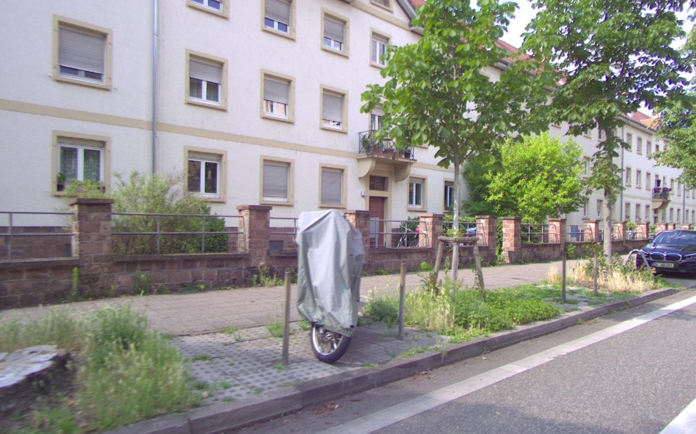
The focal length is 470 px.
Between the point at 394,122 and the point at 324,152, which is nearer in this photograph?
the point at 394,122

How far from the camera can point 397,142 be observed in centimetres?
821

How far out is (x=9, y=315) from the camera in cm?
612

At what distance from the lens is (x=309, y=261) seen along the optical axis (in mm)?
5033

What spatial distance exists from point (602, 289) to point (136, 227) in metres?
10.2

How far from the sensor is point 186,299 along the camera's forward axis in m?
7.70

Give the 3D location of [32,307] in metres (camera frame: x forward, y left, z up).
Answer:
(6.69, 4.63, -1.27)

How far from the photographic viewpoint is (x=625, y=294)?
9864mm

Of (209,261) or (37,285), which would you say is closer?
(37,285)

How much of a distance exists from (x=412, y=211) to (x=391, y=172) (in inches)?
87.0

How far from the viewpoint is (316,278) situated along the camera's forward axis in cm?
492

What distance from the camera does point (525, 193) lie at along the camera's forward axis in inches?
917

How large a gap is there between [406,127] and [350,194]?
1243cm

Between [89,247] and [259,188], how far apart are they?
9.20m

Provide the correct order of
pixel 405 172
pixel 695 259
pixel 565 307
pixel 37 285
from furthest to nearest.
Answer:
pixel 405 172
pixel 695 259
pixel 565 307
pixel 37 285

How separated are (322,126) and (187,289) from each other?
36.5 ft

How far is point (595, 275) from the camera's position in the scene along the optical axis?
38.5ft

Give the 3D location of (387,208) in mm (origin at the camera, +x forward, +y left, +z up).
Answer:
(20966, -1757, 360)

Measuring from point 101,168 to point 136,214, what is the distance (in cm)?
615

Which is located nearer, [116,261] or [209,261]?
[116,261]

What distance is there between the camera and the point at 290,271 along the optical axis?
464 cm

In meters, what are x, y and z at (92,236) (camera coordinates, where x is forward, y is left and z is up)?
(7.49, 4.16, -0.30)

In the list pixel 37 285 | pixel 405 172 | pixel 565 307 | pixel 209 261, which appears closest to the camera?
pixel 37 285
